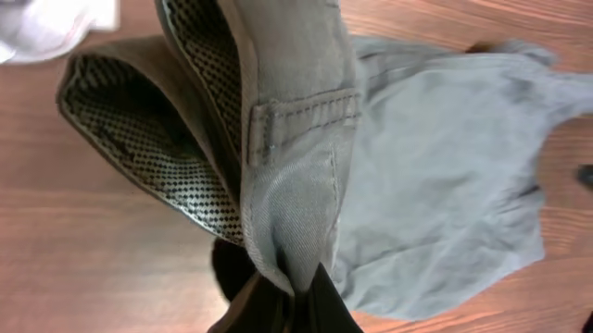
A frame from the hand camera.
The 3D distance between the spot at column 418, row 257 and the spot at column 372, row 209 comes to 0.10 m.
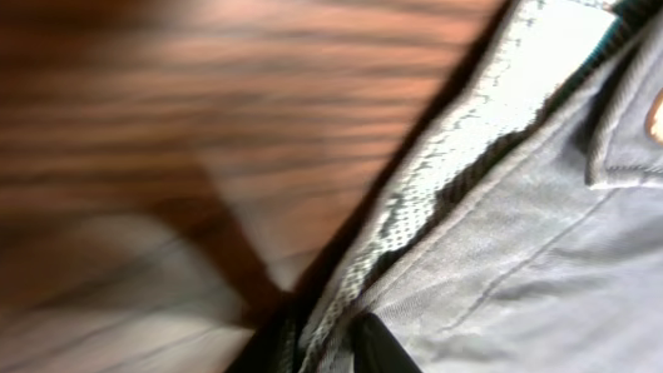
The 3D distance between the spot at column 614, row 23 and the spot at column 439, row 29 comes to 0.04 m.
